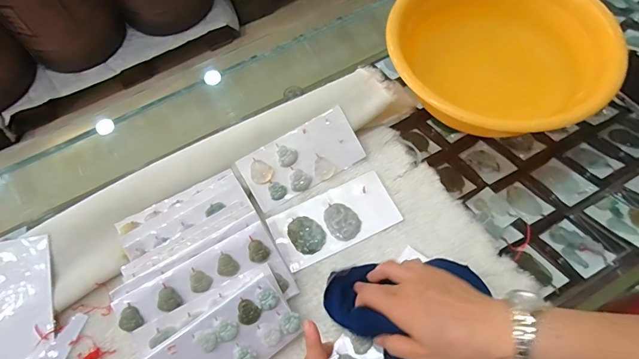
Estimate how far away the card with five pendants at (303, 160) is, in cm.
51.8
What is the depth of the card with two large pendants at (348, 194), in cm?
49.7
